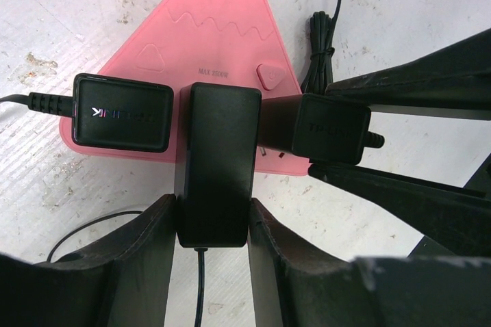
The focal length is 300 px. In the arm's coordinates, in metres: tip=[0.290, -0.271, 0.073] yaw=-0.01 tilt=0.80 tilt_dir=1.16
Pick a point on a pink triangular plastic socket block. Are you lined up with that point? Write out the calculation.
Pink triangular plastic socket block: pixel (206, 40)
Where the gripper would land, going straight down: (212, 200)
Error right in the image ≈ 0.002 m
Error up in the image ≈ 0.080 m
Image right, in the arm's axes = (cos(yaw), sin(yaw)) = (cos(-0.01), sin(-0.01)) = (1.000, -0.010)
Image up, in the arm's axes = (-sin(yaw), cos(yaw)) = (0.010, 1.000)
Move = error right × image right + error up × image up = 0.002 × (1.000, -0.010) + 0.080 × (0.010, 1.000) = (0.003, 0.080) m
New position = tip + move = (0.290, -0.271) + (0.003, 0.080) = (0.293, -0.191) m
Length of the move = √(0.003² + 0.080²) = 0.080 m
Lined up (within 0.02 m)? 0.080 ≥ 0.02, so no
